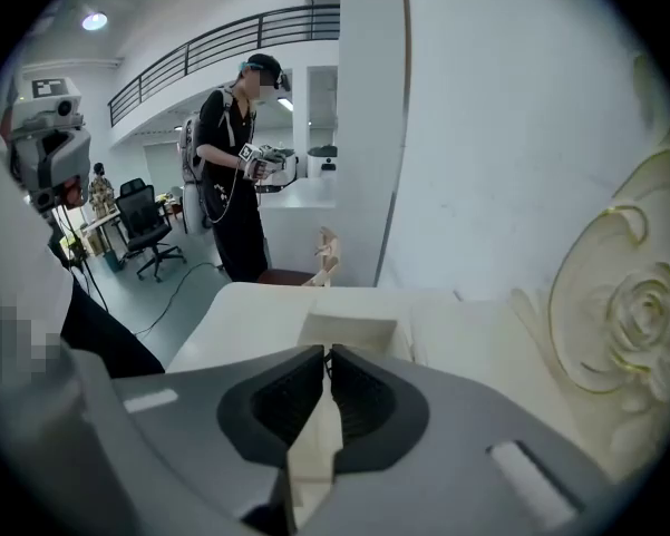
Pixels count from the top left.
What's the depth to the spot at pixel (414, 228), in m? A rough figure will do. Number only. 0.55
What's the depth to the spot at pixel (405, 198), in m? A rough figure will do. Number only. 0.64
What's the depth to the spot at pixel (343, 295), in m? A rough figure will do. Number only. 0.30
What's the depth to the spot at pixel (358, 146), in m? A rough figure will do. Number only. 0.63
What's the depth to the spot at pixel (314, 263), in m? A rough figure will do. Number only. 0.97
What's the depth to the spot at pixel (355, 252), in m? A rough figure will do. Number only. 0.93
